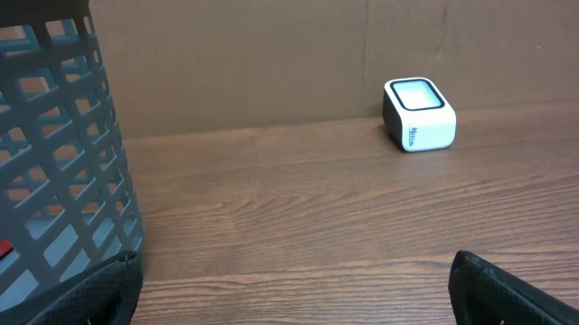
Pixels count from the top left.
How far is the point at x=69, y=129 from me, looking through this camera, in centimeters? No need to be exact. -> 19
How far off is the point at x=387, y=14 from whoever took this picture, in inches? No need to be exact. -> 21
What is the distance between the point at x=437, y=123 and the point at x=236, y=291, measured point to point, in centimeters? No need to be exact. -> 38
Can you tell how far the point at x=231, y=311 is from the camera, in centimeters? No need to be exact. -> 26
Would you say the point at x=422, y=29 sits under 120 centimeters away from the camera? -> yes
